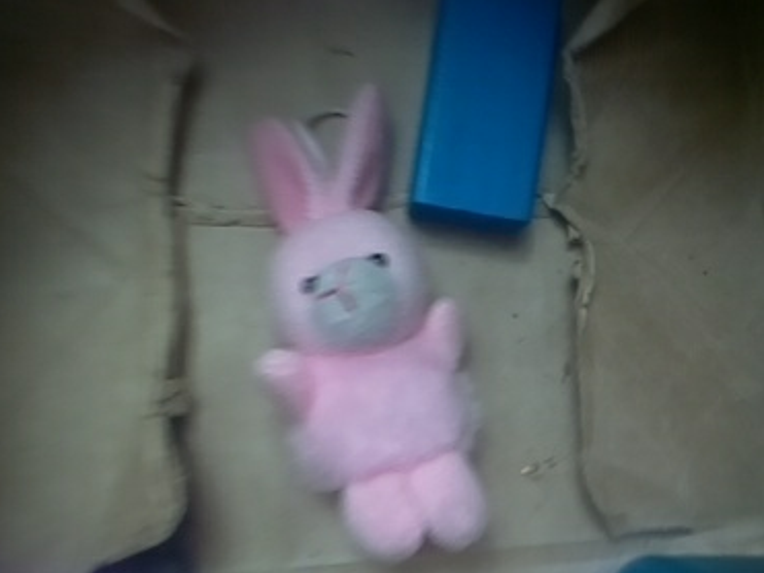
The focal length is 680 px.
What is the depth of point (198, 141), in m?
0.18
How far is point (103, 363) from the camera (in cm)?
17.5
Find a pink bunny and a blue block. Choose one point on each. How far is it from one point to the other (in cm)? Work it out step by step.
Pink bunny: pixel (367, 380), depth ~ 14.4 cm
Blue block: pixel (501, 19), depth ~ 16.6 cm
Gap across the image ~ 9.7 cm
Depth gap = 16.6 - 14.4 = 2.2 cm
Distance = sqrt(gap across the image**2 + depth gap**2) = sqrt(9.7**2 + 2.2**2) = 9.9 cm
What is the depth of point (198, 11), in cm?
17.6
